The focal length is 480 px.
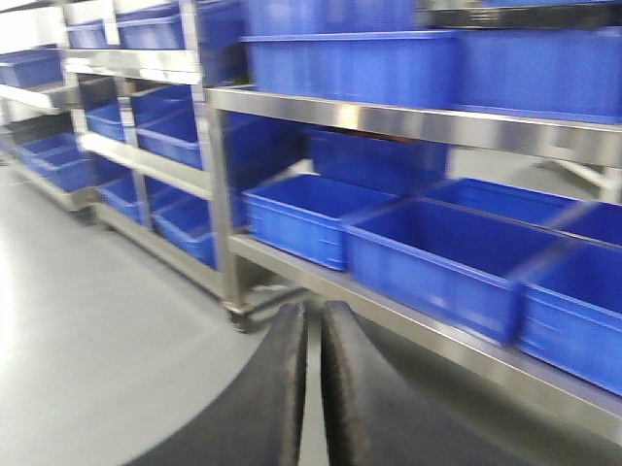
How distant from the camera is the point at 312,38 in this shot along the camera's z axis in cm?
126.7

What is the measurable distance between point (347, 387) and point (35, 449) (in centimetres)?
155.3

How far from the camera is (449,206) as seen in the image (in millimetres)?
1424

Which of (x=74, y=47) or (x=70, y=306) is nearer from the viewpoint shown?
(x=70, y=306)

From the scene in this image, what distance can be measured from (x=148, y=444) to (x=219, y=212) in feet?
2.420

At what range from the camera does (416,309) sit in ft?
3.915

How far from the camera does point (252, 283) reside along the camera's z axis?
1.798 m

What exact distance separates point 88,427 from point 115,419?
70 millimetres

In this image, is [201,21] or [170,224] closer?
[201,21]

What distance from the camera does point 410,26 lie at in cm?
151.5

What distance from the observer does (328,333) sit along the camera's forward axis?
9.9 centimetres

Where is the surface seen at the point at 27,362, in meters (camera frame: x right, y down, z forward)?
(-0.962, 0.500, 1.662)

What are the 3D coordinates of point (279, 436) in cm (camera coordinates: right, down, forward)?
(-0.4, 2.9, 6.4)

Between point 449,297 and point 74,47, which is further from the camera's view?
point 74,47

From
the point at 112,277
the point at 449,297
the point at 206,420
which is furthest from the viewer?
the point at 112,277

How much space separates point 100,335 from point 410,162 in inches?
50.65

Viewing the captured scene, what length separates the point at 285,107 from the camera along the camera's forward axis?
1.273 metres

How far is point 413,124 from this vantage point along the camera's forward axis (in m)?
0.986

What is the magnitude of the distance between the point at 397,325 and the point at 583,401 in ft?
1.372

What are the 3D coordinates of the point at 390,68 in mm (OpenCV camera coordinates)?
(180, -331, 1073)

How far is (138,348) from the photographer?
5.632 ft

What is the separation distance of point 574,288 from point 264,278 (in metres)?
1.065

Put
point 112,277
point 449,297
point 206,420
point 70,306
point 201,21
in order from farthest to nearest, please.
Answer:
point 112,277, point 70,306, point 201,21, point 449,297, point 206,420
